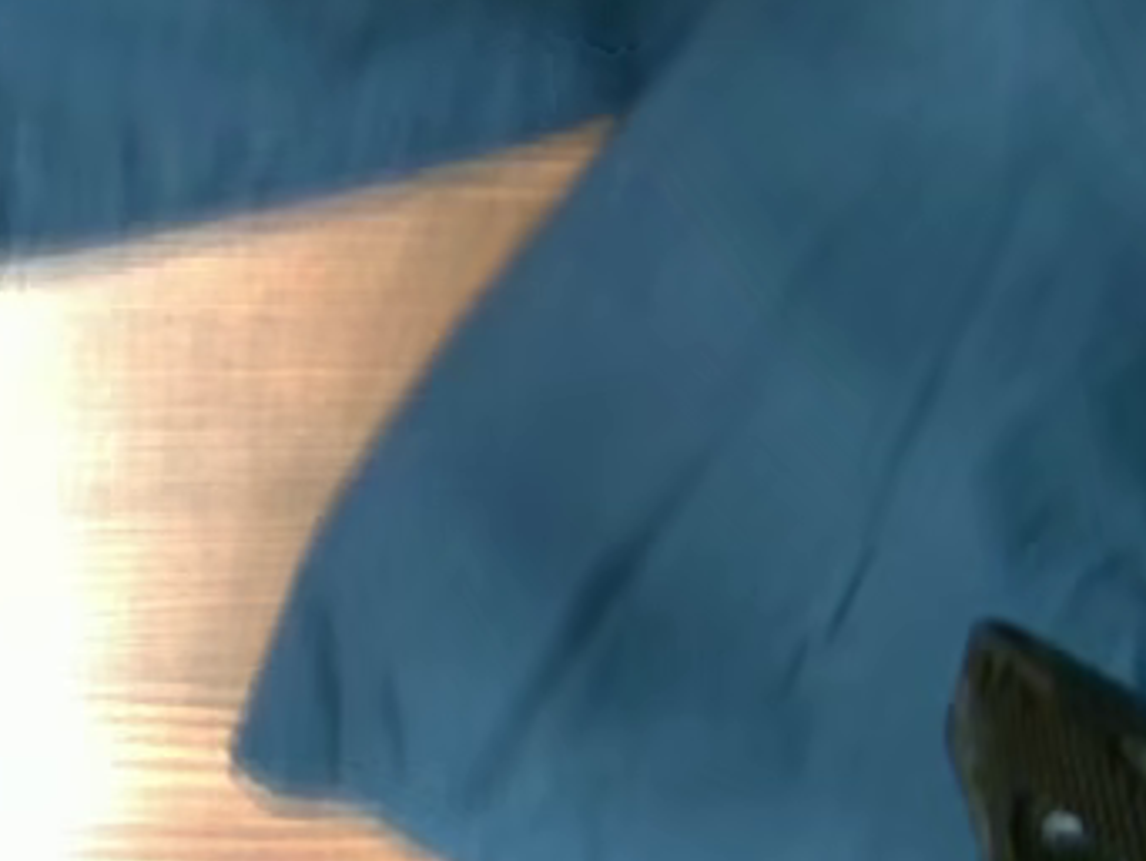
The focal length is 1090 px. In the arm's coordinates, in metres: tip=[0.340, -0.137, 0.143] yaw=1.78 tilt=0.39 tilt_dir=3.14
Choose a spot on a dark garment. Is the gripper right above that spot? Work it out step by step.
Dark garment: pixel (993, 316)
Spot straight below the gripper: (373, 385)
Gap right in the image ~ 0.148 m
Gap up in the image ~ 0.016 m
Image right, in the arm's axes = (cos(yaw), sin(yaw)) = (cos(1.78), sin(1.78)) = (-0.208, 0.978)
Image up, in the arm's axes = (-sin(yaw), cos(yaw)) = (-0.978, -0.208)
Move = gap right * image right + gap up * image up = 0.148 * (-0.208, 0.978) + 0.016 * (-0.978, -0.208) = (-0.046, 0.141) m
Target = tip + move = (0.340, -0.137) + (-0.046, 0.141) = (0.294, 0.004) m
Length of the move = sqrt((-0.046)**2 + 0.141**2) = 0.148 m
Lined up (within 0.02 m)? 0.148 >= 0.02, so no
